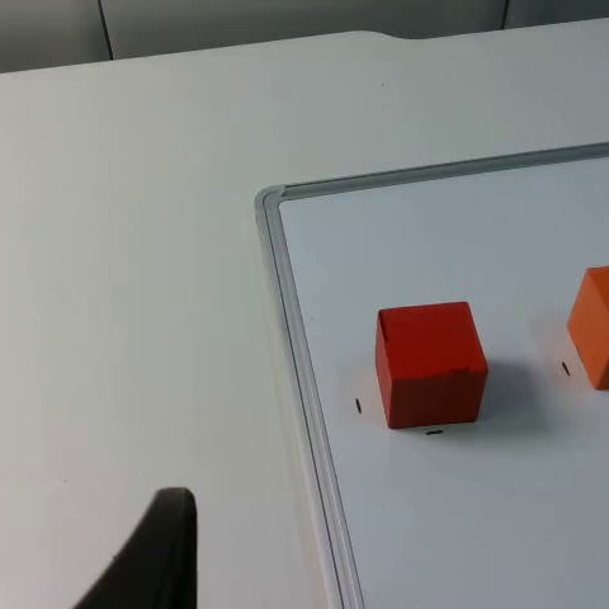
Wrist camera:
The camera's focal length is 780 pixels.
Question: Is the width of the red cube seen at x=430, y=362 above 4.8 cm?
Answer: Yes.

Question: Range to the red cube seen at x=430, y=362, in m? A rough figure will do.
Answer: Somewhere near 0.41 m.

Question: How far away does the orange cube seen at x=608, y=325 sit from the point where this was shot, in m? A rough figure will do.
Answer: The orange cube seen at x=608, y=325 sits about 0.43 m away.

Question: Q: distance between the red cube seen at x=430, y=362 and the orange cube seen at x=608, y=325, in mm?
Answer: Roughly 103 mm in a straight line.

